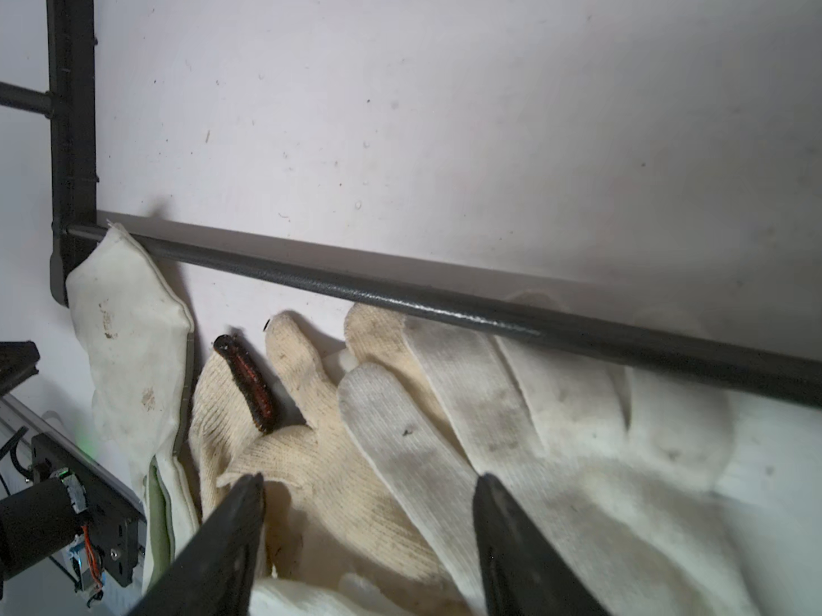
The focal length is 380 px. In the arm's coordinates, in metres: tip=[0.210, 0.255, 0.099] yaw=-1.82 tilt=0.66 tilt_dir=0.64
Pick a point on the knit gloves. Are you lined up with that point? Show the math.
Knit gloves: at (407, 455)
Spot straight below the gripper: (455, 398)
Offset right in the picture ≈ -0.017 m
Offset up in the picture ≈ -0.023 m
Picture right, in the arm's axes = (cos(yaw), sin(yaw)) = (cos(-1.82), sin(-1.82)) = (-0.247, -0.969)
Picture up, in the arm's axes = (-sin(yaw), cos(yaw)) = (0.969, -0.247)
Move = offset right × picture right + offset up × picture up = -0.017 × (-0.247, -0.969) + (-0.023) × (0.969, -0.247) = (-0.018, 0.022) m
Target = tip + move = (0.210, 0.255) + (-0.018, 0.022) = (0.192, 0.277) m
Length of the move = √((-0.018)² + 0.022²) = 0.028 m
Lined up (within 0.02 m)? 0.028 ≥ 0.02, so no
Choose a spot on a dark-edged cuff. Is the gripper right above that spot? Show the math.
Dark-edged cuff: at (247, 379)
Spot straight below the gripper: (455, 398)
Offset right in the picture ≈ -0.133 m
Offset up in the picture ≈ -0.018 m (as if seen from straight overhead; perspective puts the point's pixel above the landing spot)
Picture right, in the arm's axes = (cos(yaw), sin(yaw)) = (cos(-1.82), sin(-1.82)) = (-0.247, -0.969)
Picture up, in the arm's axes = (-sin(yaw), cos(yaw)) = (0.969, -0.247)
Move = offset right × picture right + offset up × picture up = -0.133 × (-0.247, -0.969) + (-0.018) × (0.969, -0.247) = (0.015, 0.133) m
Target = tip + move = (0.210, 0.255) + (0.015, 0.133) = (0.225, 0.388) m
Length of the move = √(0.015² + 0.133²) = 0.134 m
Lined up (within 0.02 m)? 0.134 ≥ 0.02, so no
